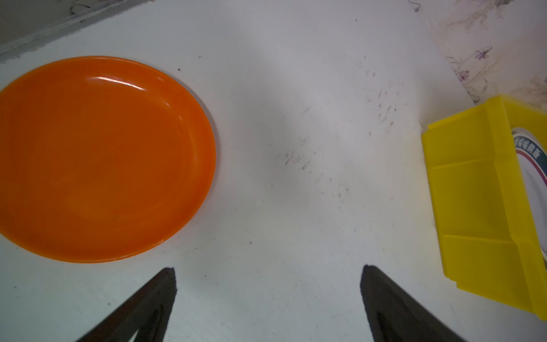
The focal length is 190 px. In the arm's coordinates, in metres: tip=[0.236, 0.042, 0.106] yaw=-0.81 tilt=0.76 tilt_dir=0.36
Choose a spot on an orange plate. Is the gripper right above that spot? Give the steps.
Orange plate: at (103, 160)
Spot straight below the gripper: (232, 249)
Gap right in the image ~ -0.105 m
Gap up in the image ~ 0.070 m
Image right, in the arm's axes = (cos(yaw), sin(yaw)) = (cos(-0.81), sin(-0.81)) = (0.689, -0.724)
Image up, in the arm's axes = (-sin(yaw), cos(yaw)) = (0.724, 0.689)
Move = gap right * image right + gap up * image up = -0.105 * (0.689, -0.724) + 0.070 * (0.724, 0.689) = (-0.022, 0.124) m
Target = tip + move = (0.236, 0.042) + (-0.022, 0.124) = (0.214, 0.166) m
Length of the move = sqrt((-0.022)**2 + 0.124**2) = 0.126 m
Lined up (within 0.02 m)? 0.126 >= 0.02, so no
